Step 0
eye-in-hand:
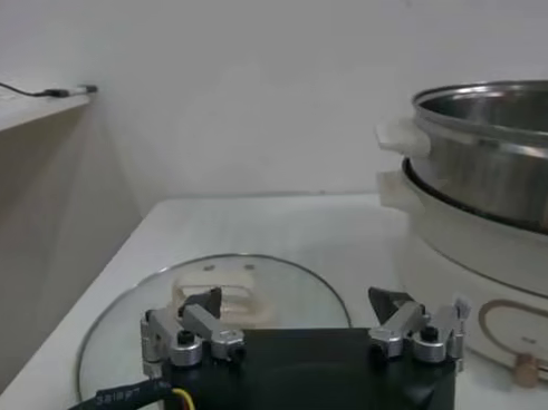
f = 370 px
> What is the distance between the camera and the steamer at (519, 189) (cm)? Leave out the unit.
25.8
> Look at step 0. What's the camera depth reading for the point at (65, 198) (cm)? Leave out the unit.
75.5
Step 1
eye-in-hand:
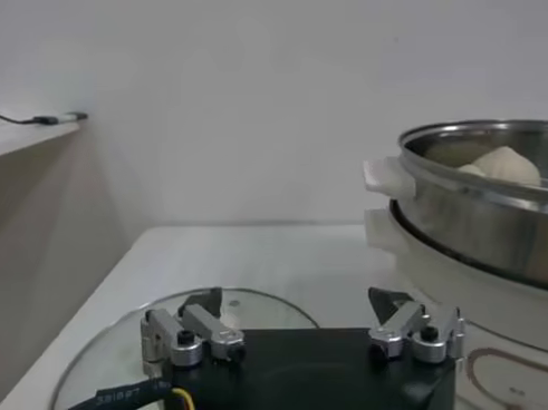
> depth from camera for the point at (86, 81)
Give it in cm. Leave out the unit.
63.9
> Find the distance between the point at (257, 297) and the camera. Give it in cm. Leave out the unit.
48.4
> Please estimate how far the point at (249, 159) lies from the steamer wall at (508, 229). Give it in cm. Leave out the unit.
47.7
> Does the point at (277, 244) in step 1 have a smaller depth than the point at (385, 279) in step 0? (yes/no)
No.
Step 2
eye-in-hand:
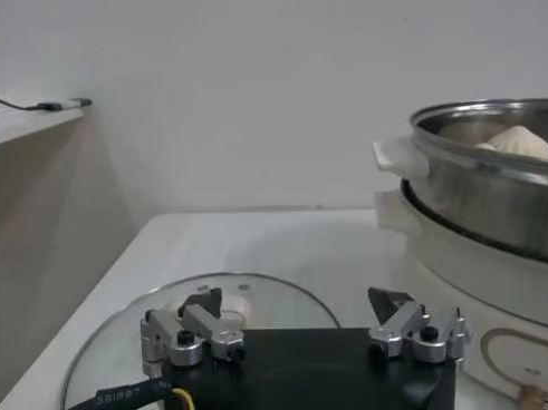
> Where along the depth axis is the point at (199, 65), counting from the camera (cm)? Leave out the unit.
61.8
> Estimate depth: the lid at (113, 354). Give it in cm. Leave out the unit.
38.9
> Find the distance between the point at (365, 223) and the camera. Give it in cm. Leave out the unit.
63.7
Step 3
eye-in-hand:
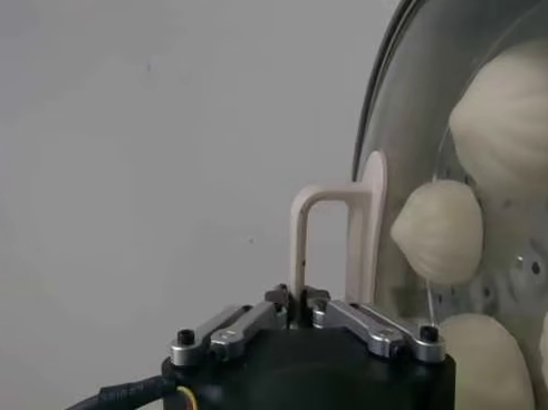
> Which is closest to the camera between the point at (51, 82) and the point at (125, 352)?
point at (51, 82)
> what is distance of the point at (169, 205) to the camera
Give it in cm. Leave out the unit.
49.9
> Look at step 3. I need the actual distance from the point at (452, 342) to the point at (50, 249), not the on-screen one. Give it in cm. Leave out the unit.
53.0
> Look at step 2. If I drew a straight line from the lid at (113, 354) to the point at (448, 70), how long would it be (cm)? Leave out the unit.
62.3
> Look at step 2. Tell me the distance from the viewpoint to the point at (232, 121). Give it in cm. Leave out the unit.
65.0
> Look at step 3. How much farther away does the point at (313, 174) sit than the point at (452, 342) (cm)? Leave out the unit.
26.6
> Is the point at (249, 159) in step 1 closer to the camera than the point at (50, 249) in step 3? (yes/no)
No.
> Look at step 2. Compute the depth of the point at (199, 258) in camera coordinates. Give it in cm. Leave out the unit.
55.8
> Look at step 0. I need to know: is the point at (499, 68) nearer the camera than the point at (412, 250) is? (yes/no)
No.
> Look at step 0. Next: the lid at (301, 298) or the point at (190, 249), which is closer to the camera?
lid at (301, 298)
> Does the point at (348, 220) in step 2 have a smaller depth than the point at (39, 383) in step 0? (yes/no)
No.
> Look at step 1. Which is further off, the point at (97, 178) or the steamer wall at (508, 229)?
point at (97, 178)
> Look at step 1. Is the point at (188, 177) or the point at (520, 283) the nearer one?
point at (520, 283)
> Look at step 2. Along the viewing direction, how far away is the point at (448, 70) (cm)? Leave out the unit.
58.9
